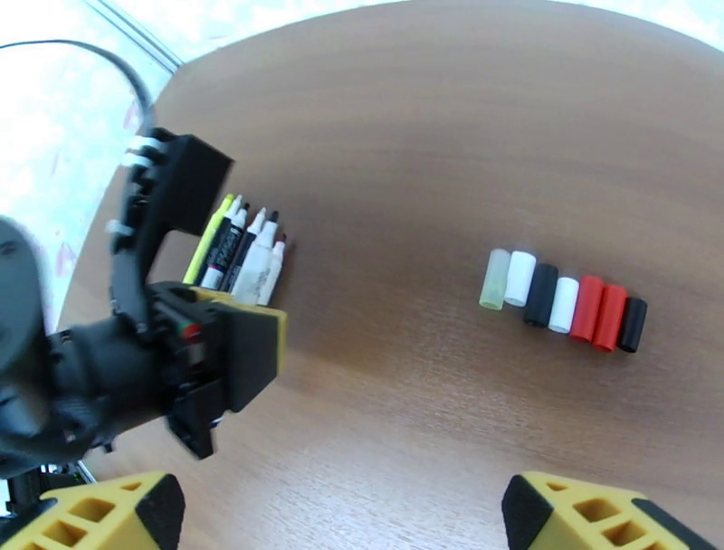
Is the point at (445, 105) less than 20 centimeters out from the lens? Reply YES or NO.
NO
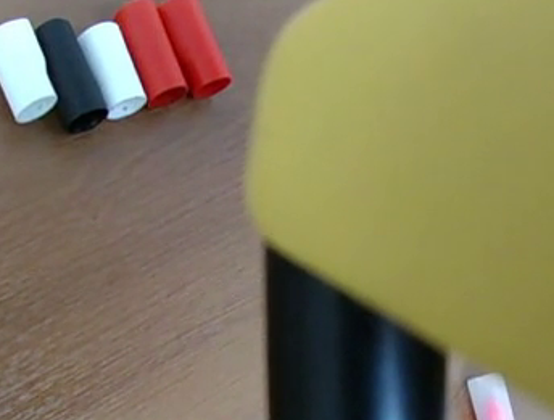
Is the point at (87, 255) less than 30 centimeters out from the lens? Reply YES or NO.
YES
